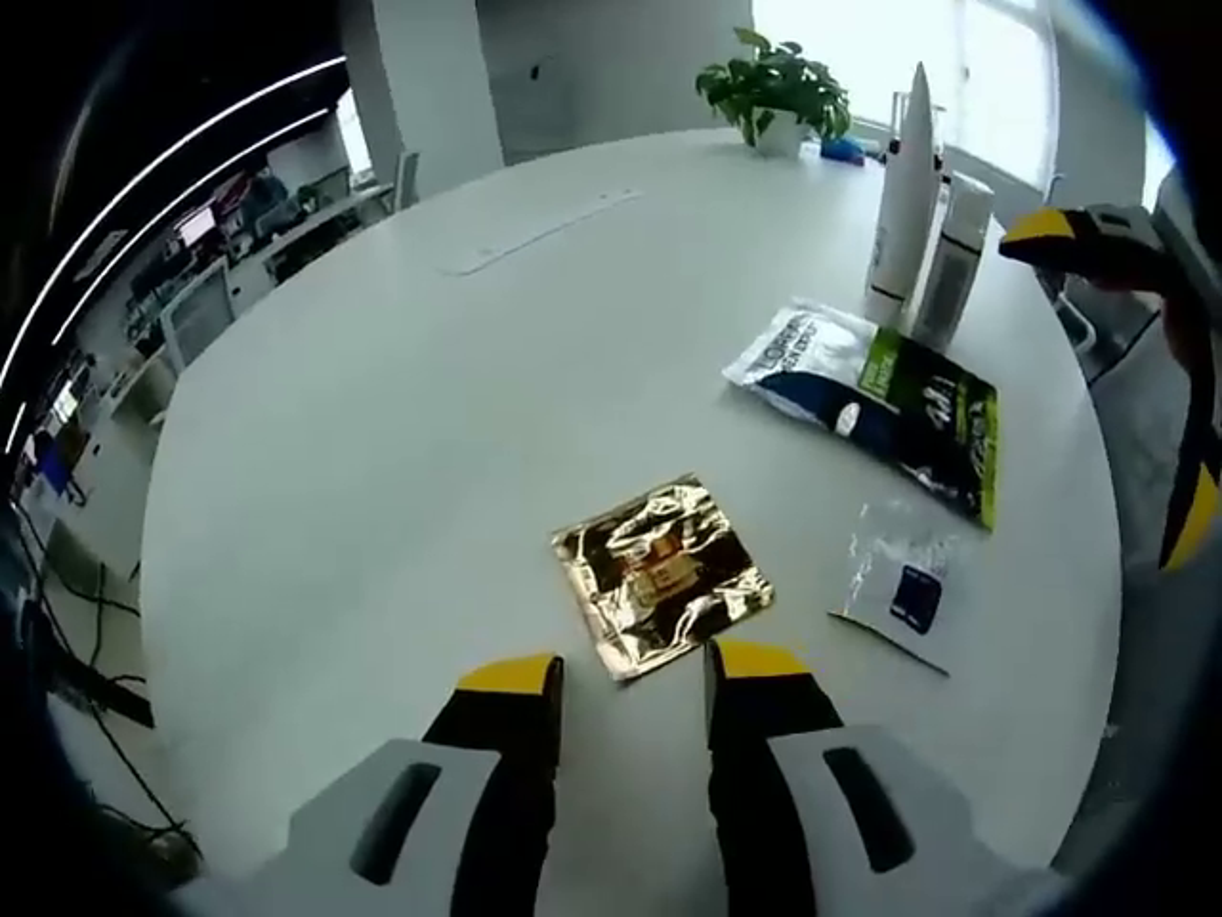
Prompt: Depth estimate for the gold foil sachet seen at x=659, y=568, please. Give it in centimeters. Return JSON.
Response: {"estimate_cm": 14.3}

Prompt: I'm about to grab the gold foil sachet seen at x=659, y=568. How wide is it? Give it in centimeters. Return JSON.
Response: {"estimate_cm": 6.4}

